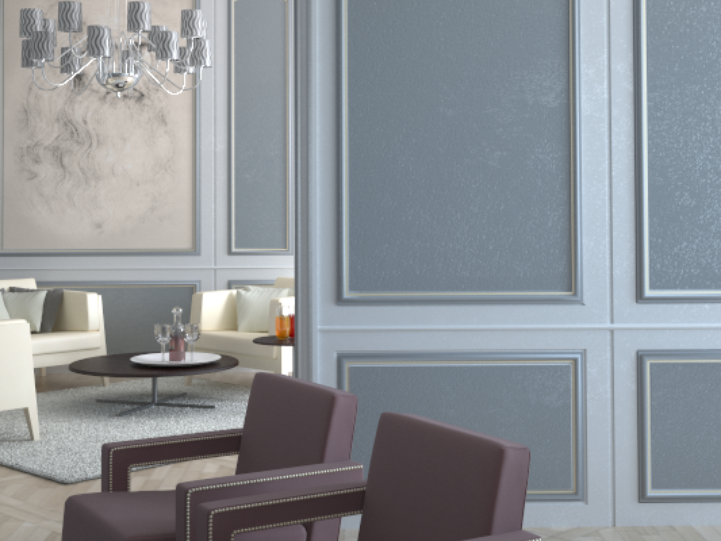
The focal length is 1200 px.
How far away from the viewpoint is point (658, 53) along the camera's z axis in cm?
398

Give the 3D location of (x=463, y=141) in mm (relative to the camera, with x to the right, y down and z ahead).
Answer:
(344, -432, 3985)

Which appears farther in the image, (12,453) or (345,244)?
(12,453)

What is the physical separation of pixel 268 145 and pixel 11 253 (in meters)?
1.76

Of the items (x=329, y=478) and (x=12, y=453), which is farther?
(x=12, y=453)

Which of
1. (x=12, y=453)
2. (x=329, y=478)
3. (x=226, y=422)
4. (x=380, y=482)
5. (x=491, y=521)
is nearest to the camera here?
(x=491, y=521)

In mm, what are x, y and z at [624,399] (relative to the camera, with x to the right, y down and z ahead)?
(880, 428, 4043)

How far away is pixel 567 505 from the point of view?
4061 mm

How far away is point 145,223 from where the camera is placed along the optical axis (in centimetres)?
763

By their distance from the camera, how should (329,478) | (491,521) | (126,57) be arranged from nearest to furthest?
(491,521) → (329,478) → (126,57)

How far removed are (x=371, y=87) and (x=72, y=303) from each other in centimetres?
364

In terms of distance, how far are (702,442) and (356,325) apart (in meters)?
1.22

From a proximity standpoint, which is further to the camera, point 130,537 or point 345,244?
point 345,244

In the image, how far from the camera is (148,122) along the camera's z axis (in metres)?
7.59

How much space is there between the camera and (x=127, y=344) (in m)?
7.67

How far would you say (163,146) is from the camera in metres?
7.60

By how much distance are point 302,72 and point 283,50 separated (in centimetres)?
368

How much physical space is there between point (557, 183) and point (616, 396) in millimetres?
738

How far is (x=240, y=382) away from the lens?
728 centimetres

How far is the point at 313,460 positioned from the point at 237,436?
42 centimetres

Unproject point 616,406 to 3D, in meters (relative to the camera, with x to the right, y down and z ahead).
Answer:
(0.85, 0.45, 4.04)

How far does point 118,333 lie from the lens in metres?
7.67

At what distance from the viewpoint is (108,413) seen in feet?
20.3
